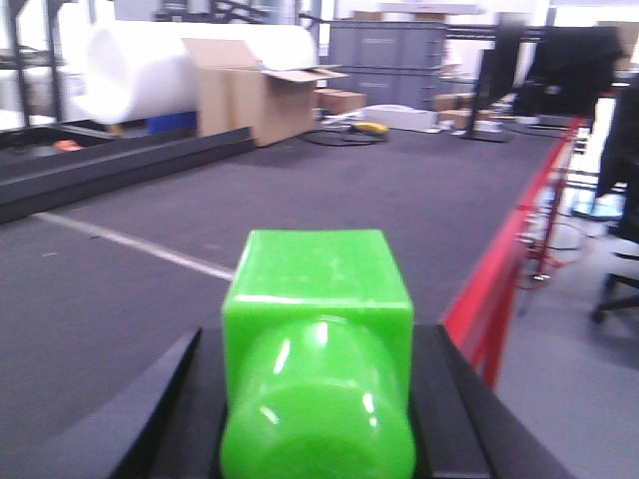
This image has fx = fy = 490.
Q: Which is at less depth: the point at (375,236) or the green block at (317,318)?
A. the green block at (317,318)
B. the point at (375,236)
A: A
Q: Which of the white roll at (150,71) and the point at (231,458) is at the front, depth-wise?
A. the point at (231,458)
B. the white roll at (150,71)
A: A
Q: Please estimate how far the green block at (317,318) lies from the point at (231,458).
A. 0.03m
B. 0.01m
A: A
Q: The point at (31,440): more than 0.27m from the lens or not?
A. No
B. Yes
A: B
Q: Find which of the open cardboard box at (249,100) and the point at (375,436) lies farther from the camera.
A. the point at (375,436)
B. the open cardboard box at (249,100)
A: B
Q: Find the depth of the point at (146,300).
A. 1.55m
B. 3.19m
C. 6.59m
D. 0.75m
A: D
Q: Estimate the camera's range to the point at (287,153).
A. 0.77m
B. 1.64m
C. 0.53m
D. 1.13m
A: B
